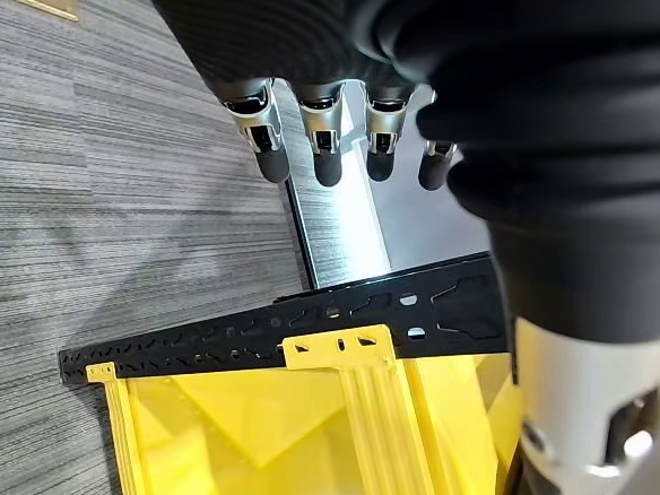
(1) Taking depth into account, what's the distance between the surface at (87, 95) and the surface at (547, 304) (cm)?
Solution: 97.4 cm
(2) I need to know which of the surface at (335, 58) and the surface at (71, 128) is farther from the camera.
Solution: the surface at (71, 128)
(3) I'd like the distance from the camera to the surface at (547, 304). Measure in cm.
Solution: 5.8 cm
